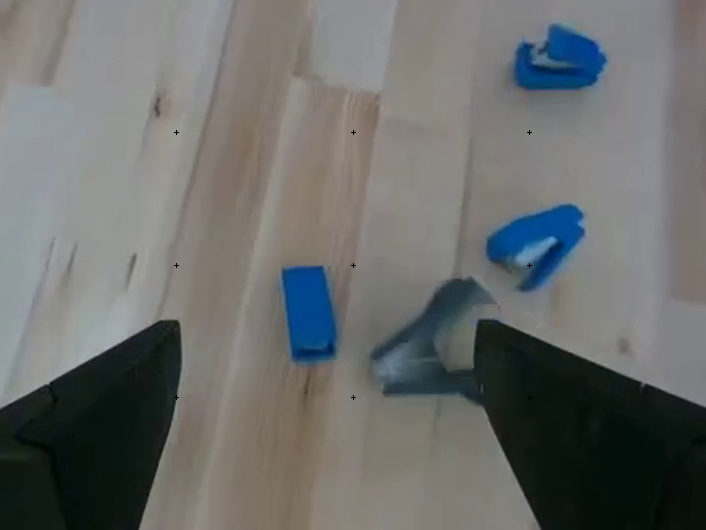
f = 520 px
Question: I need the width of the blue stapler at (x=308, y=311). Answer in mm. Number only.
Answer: 19

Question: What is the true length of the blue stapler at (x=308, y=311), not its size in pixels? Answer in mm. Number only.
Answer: 38

